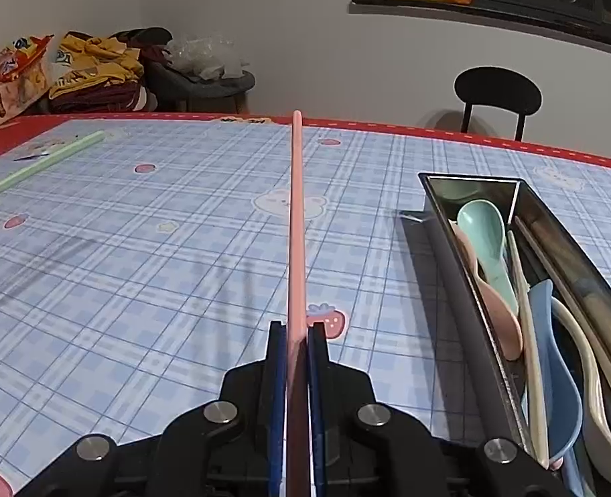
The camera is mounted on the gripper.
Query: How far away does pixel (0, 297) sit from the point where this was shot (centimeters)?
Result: 24.3 cm
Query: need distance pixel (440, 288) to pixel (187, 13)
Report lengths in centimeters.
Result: 133.4 cm
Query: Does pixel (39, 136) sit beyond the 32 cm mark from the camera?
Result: yes
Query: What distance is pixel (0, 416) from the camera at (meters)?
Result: 0.163 m
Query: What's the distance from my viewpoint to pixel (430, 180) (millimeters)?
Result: 313 mm
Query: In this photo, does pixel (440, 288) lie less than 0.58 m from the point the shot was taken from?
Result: yes
